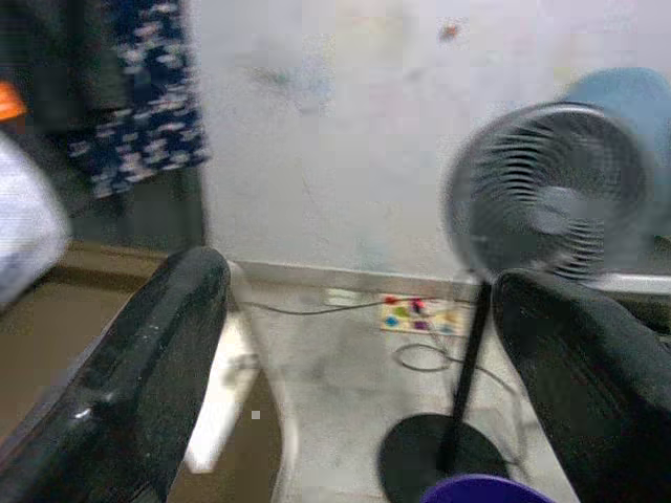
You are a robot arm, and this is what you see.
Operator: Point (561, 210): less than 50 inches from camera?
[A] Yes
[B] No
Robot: [A] Yes
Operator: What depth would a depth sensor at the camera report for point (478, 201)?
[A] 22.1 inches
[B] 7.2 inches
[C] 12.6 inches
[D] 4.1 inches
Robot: [A] 22.1 inches
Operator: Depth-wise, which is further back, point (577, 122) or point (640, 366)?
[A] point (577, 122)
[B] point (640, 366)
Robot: [A] point (577, 122)
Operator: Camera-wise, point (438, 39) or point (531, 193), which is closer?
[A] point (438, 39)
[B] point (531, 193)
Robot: [B] point (531, 193)
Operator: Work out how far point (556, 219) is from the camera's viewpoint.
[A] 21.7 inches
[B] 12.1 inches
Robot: [A] 21.7 inches
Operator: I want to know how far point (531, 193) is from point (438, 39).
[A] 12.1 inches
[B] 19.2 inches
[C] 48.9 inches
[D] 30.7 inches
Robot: [D] 30.7 inches
